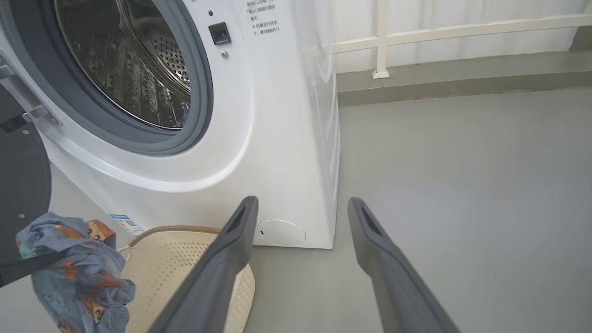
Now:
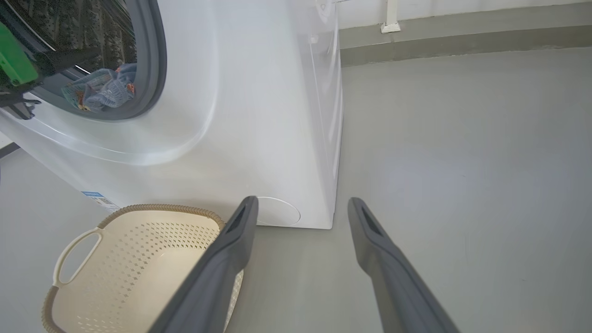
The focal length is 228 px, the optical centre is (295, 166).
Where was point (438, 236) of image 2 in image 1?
[425, 254]
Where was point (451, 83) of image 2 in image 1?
[434, 122]
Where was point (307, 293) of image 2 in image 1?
[312, 306]
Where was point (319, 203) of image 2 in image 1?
[322, 225]
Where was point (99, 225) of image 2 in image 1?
[129, 244]
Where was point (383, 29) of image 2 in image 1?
[374, 76]
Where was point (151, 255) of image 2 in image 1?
[169, 273]
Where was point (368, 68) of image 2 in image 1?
[362, 108]
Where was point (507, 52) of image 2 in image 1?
[483, 95]
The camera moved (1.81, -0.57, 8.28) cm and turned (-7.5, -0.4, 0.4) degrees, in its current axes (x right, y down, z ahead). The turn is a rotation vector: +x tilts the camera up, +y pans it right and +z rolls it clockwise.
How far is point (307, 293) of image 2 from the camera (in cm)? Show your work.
In image 1: (312, 306)
Lens distortion: small
Corrected for the turn = (312, 306) rotated by (7.5, 0.4, -0.4) degrees = (313, 268)
Parallax in y = 268 - 293 = -25 px
Pixels from centre = 268 - 166 = 102 px
Depth = (focal length · move down - pixels from centre · move ahead) / parallax = (228 · (-0.57) - 102 · 8.28) / (-25) = (-129.96 - 844.56) / (-25) = -974.52 / (-25) = 39.0 cm
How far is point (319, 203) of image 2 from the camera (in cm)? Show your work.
In image 1: (322, 225)
Lens distortion: small
Corrected for the turn = (322, 225) rotated by (7.5, 0.4, -0.4) degrees = (323, 194)
Parallax in y = 194 - 203 = -9 px, too small to triangulate
Depth by eye ≈ 38.2 cm
